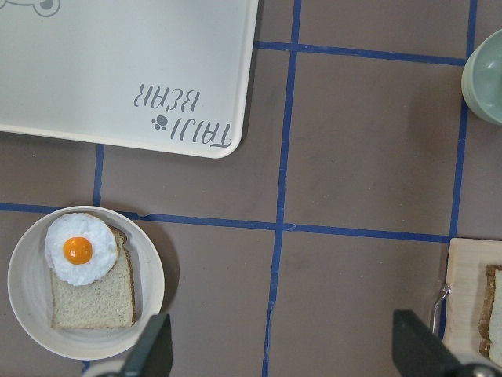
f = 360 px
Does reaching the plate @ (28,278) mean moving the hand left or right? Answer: Left.
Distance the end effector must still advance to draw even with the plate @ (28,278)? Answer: ~30.6 cm.
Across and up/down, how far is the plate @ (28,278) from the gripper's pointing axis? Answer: 30.6 cm left, 8.8 cm down.
